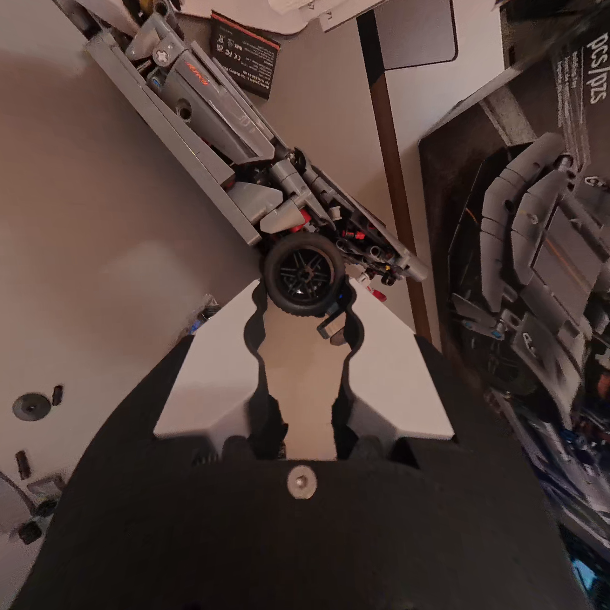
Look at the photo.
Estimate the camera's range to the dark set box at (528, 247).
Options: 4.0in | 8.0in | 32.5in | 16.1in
8.0in
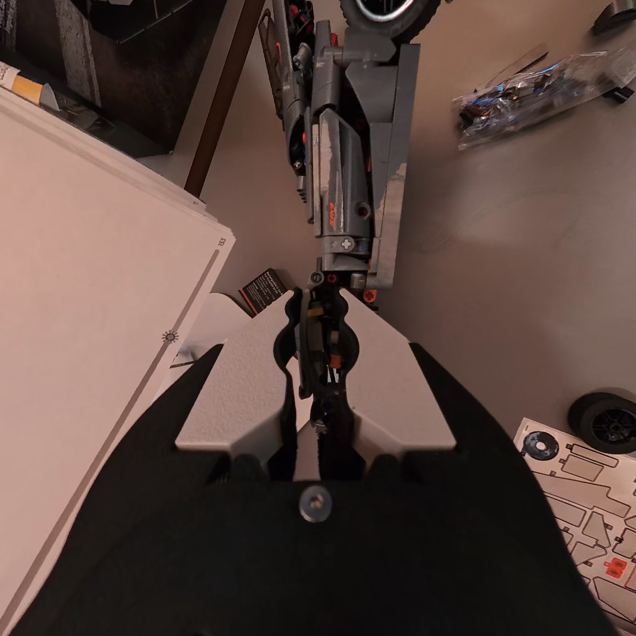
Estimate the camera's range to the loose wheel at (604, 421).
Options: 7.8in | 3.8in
7.8in
